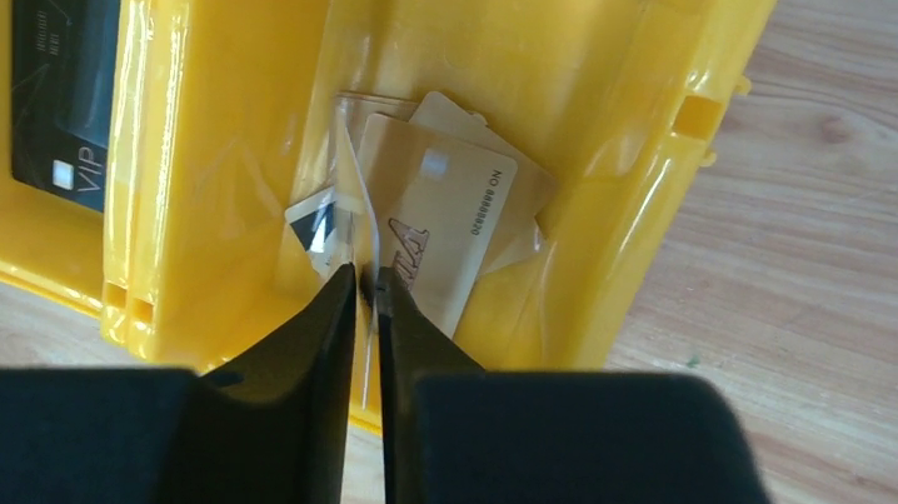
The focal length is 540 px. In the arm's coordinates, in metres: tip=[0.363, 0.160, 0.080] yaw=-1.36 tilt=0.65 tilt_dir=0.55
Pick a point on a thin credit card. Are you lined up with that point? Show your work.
Thin credit card: at (440, 181)
Where the gripper would land if it went straight down: (408, 229)
Offset right in the picture ≈ 0.011 m
Offset up in the picture ≈ 0.018 m
Picture right, in the arm's axes = (cos(yaw), sin(yaw)) = (cos(-1.36), sin(-1.36)) = (0.209, -0.978)
Picture up, in the arm's axes = (-sin(yaw), cos(yaw)) = (0.978, 0.209)
Move = offset right × picture right + offset up × picture up = 0.011 × (0.209, -0.978) + 0.018 × (0.978, 0.209) = (0.020, -0.007) m
New position = tip + move = (0.363, 0.160) + (0.020, -0.007) = (0.383, 0.153) m
Length of the move = √(0.020² + (-0.007)²) = 0.021 m
Lined up (within 0.02 m)? 0.021 ≥ 0.02, so no
